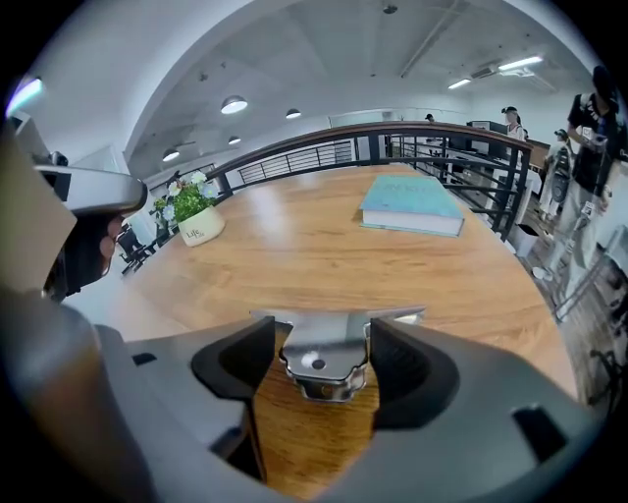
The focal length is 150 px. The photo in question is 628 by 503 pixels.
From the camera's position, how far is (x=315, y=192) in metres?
0.47

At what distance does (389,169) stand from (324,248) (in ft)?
1.92

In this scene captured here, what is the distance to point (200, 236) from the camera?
1.066 feet

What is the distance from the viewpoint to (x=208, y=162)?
433.2 cm

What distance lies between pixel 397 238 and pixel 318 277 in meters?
0.14

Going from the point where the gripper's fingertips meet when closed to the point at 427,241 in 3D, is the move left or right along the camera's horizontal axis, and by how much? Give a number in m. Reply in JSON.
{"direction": "right", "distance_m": 0.170}

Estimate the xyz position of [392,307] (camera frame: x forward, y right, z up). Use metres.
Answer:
(0.131, 0.073, -0.058)

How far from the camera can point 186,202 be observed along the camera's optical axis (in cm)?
27.4

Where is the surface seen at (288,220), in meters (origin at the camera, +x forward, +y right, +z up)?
(0.331, -0.066, 0.063)

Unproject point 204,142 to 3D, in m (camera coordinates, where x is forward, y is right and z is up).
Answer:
(3.736, -3.948, 3.662)

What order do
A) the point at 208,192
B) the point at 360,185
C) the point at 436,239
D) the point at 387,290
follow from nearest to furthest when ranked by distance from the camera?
the point at 387,290, the point at 436,239, the point at 208,192, the point at 360,185

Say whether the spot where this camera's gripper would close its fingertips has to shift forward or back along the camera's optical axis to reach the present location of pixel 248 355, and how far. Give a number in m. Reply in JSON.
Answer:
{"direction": "back", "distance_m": 0.045}

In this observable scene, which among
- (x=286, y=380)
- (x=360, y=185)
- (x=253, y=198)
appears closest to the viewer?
(x=286, y=380)

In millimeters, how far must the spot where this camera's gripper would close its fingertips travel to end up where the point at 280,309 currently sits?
59

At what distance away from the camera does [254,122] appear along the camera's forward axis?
407.5cm

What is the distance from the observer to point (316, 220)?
1.000ft

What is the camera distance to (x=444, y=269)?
14.7 cm

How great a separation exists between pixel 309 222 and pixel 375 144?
0.80 meters

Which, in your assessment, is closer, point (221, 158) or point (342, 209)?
point (342, 209)

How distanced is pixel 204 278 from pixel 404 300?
0.30m

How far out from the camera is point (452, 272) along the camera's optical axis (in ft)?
0.46

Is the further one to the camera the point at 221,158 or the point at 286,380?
the point at 221,158

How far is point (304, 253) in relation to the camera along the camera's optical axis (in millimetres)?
224

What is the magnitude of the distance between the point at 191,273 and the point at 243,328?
0.28m

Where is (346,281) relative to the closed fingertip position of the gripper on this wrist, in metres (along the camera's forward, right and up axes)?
(0.062, 0.041, 0.014)

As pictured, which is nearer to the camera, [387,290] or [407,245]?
[387,290]

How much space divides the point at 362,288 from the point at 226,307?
17.1 cm
